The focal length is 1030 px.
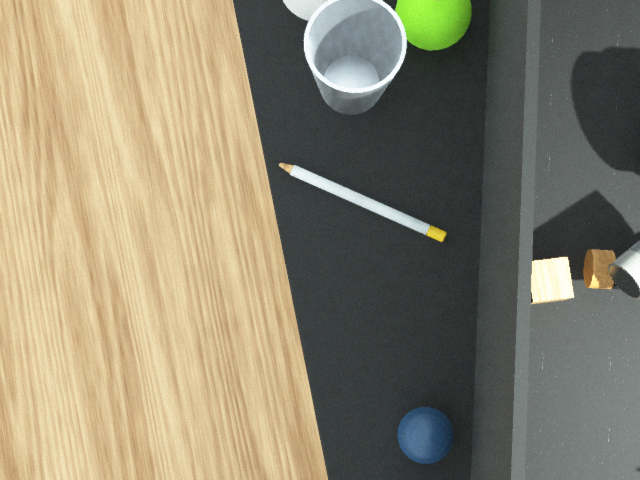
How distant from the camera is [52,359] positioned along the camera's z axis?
1.67m

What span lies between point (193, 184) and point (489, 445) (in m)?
1.06

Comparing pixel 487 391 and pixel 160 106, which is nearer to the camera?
pixel 487 391

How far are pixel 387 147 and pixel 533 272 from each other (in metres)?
0.16

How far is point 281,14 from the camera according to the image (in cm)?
85.5

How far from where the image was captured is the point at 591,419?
0.81m

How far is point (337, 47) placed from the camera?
824 millimetres

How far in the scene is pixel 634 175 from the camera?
834mm

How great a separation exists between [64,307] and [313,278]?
95.2 centimetres

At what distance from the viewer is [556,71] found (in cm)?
84.5

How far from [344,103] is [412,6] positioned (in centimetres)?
9.5

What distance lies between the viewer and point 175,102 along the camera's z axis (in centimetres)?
172.5

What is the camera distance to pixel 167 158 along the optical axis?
1713 millimetres

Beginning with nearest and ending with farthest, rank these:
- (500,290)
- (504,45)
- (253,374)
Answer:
(500,290) < (504,45) < (253,374)

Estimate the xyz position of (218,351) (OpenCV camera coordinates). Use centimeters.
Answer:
(-16.5, 18.1, 167.2)

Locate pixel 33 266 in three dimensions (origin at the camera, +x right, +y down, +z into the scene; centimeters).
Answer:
(-47.0, 4.3, 169.0)

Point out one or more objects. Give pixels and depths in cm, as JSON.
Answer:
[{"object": "cup", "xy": [354, 52], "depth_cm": 84.0}, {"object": "cube", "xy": [551, 280], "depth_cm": 79.1}]

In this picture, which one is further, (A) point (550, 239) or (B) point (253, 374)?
(B) point (253, 374)
